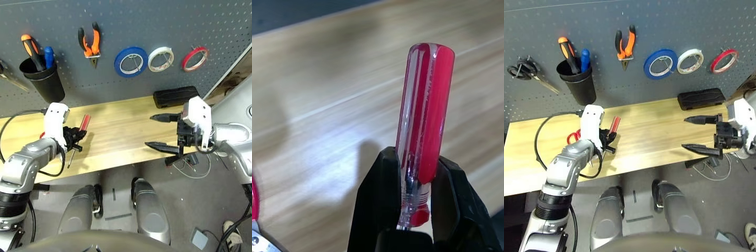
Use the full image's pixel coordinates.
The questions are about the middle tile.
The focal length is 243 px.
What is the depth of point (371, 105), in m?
0.268
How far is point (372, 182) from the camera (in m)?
0.092
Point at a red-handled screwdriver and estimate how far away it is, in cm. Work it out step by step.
Pixel: (423, 116)
Edges: (398, 133), (441, 139)
Size in pixels = sqrt((441 - 398)**2 + (139 - 133)**2) = 43 px
Actual size ~ 2.0 cm
Depth = focal length * actual size / size in pixels = 243 * 2.0 / 43 = 11.3 cm
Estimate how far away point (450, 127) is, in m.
0.279
